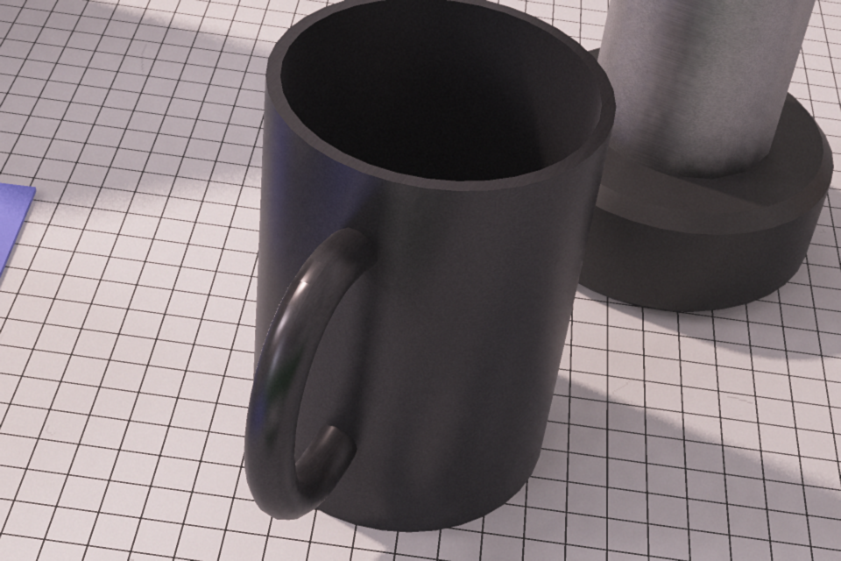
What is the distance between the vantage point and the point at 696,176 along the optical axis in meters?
0.41

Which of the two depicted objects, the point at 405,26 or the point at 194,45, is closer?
the point at 405,26

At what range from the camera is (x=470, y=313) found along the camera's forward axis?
12.20 inches

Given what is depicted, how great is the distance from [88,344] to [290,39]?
0.11 metres

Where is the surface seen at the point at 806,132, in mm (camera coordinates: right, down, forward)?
(109, -42, 432)

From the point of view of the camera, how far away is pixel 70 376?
38.0cm

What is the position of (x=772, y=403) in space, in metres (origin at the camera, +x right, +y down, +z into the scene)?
(0.092, 0.032, 0.398)

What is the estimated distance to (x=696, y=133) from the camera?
15.78 inches

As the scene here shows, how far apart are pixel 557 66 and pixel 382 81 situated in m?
0.04

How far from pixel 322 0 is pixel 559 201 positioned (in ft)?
0.81

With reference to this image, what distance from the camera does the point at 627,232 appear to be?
0.40 m

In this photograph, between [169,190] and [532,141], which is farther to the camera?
[169,190]

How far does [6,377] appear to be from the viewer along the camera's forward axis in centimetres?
37.8

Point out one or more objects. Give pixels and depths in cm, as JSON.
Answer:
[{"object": "mug", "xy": [418, 256], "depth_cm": 29.9}]

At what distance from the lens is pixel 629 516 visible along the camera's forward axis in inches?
14.33

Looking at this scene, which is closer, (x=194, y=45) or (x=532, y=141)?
(x=532, y=141)

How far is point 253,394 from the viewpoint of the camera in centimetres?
28.8

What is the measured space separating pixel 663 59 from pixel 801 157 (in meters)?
0.06
